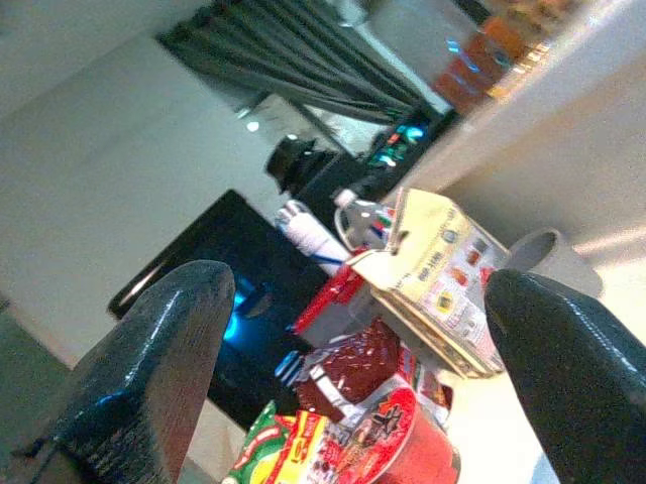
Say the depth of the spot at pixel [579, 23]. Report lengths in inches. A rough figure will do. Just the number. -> 13
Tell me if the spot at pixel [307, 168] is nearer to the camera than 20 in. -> No.
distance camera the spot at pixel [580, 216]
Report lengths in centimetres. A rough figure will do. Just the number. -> 48
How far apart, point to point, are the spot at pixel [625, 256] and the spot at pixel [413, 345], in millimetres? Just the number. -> 302
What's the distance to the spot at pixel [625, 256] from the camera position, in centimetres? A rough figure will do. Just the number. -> 46
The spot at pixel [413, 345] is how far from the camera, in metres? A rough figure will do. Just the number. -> 0.63
